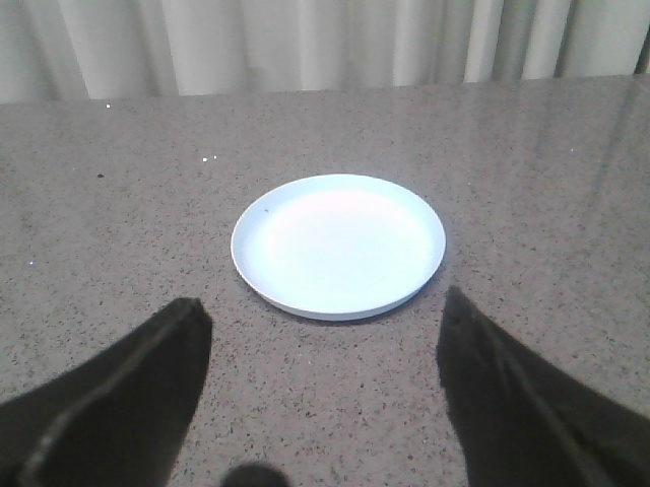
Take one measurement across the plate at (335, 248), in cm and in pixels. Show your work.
Physical span ≈ 17.9 cm
Edges: (231, 247), (444, 247)
Span in pixels = 444 − 231 = 213 px
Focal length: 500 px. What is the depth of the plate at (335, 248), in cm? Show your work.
Distance = focal length × physical span ÷ span in pixels = 500 × 17.9 ÷ 213 = 42.0 cm
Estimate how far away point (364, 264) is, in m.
0.428
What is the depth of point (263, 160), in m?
0.570
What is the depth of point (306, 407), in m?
0.324
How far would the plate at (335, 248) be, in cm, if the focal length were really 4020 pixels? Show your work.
Distance = focal length × physical span ÷ span in pixels = 4020 × 17.9 ÷ 213 = 337.8 cm
